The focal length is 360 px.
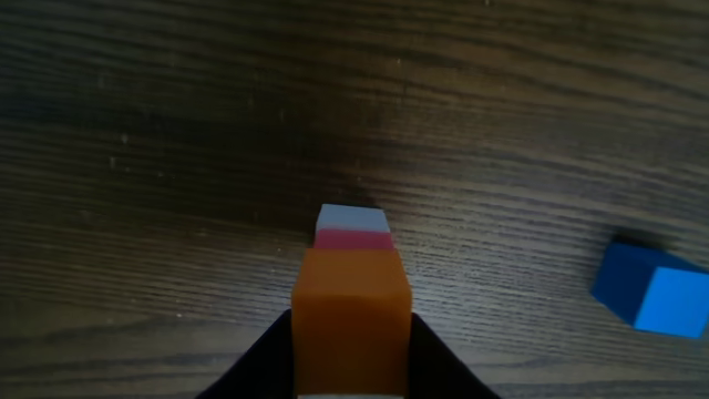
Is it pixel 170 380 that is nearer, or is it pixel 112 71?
pixel 112 71

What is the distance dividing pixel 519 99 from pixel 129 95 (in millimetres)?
155

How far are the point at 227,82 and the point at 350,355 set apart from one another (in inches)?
4.36

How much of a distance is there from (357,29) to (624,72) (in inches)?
4.13

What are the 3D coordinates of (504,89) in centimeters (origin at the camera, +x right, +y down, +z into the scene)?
(6.1, -4.3, 14.0)

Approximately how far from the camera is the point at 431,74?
5.47 inches

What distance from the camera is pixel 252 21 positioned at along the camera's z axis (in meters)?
0.135

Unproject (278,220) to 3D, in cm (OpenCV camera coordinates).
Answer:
(-2.9, 0.8, 15.3)

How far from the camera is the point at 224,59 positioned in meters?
0.138

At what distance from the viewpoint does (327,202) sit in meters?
0.151

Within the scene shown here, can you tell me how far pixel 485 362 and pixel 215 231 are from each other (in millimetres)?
138

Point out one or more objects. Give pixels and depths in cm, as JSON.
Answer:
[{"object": "red cube", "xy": [355, 239], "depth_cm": 11.4}, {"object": "orange cube", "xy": [351, 316], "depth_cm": 8.1}, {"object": "blue cube", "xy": [654, 290], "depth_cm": 13.1}, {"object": "pale grey cube", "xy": [355, 217], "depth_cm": 13.7}]

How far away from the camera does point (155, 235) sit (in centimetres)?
15.5

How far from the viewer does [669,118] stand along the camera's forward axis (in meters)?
0.142

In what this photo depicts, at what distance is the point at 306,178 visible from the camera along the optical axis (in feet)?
0.487

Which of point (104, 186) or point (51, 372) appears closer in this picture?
point (104, 186)

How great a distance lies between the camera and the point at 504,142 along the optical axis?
145 mm
